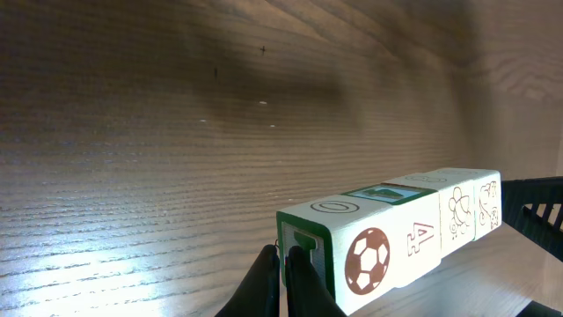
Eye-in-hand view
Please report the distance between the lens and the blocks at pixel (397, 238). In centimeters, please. 9.7 centimeters
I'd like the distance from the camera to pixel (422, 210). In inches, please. 4.1 inches
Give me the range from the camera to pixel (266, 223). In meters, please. 0.210 meters
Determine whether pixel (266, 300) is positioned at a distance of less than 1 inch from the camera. no
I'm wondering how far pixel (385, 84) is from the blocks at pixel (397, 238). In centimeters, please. 20.8 centimeters
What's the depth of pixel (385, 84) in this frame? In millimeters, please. 271 millimeters
